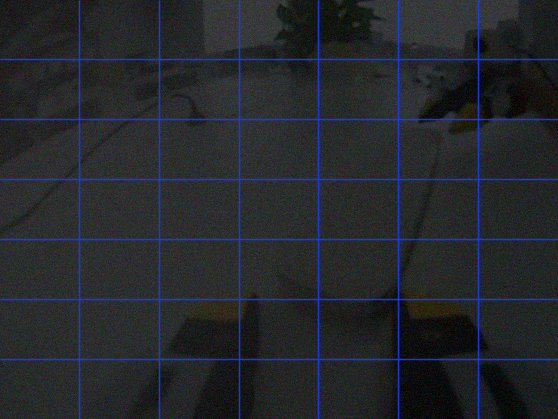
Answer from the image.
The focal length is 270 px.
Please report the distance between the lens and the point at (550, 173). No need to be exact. ~193 millimetres.
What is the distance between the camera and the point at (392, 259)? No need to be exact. ~114 millimetres.
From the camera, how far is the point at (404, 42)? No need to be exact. ~1858 millimetres.
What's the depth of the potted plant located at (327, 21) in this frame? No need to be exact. ~757 millimetres.
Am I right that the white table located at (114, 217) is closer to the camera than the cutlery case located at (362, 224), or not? No.
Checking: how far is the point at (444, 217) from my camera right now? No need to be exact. ~170 millimetres.
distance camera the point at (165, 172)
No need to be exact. ~282 millimetres.
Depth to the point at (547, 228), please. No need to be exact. ~133 millimetres.
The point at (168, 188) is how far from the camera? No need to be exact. ~251 millimetres.
